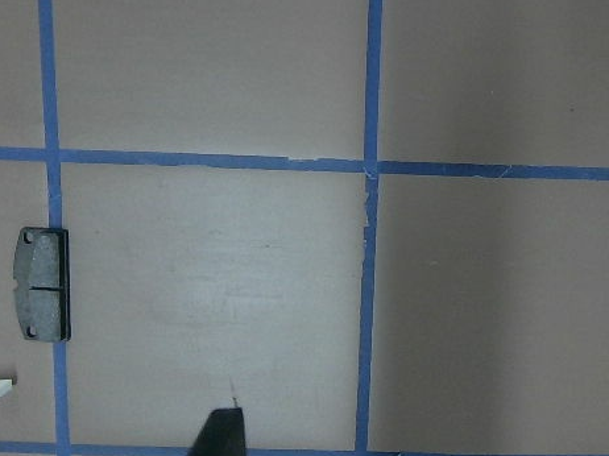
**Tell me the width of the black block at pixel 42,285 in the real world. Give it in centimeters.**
About 4.2 cm across.

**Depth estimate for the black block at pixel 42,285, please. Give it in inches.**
Looks like 18.5 in.

